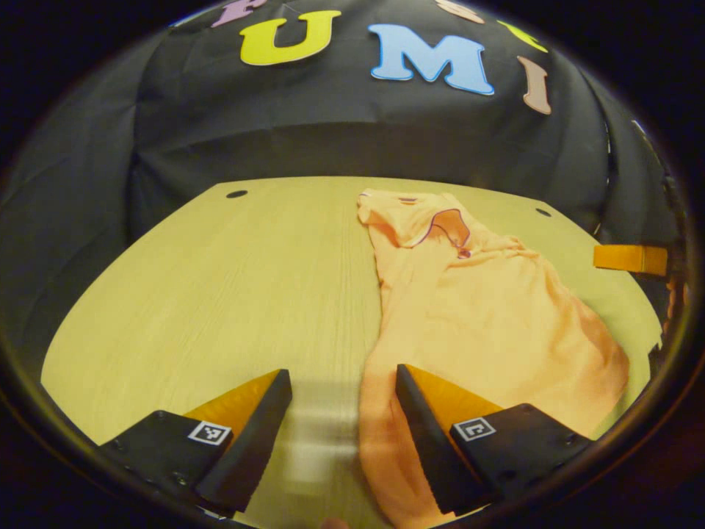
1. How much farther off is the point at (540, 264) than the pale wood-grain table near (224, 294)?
3.7 centimetres
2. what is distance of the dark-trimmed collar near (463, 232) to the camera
29.4 centimetres
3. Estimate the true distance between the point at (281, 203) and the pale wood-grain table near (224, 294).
31.1 centimetres
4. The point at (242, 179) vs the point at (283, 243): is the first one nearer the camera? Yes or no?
no
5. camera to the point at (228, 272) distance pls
28.1 centimetres
